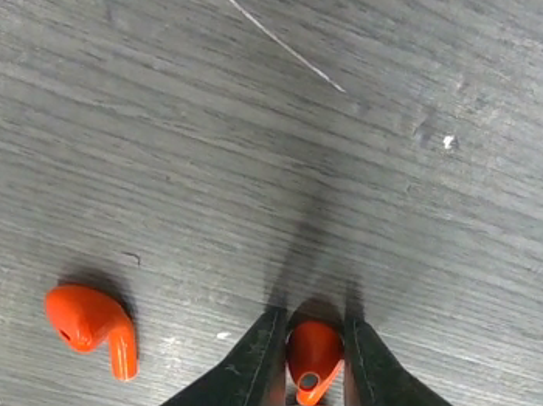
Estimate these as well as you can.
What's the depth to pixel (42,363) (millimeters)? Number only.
160
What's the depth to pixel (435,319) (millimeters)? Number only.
145
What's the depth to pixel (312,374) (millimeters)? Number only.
141
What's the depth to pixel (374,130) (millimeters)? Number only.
116
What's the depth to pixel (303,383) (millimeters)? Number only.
141
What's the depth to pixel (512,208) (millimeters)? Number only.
124
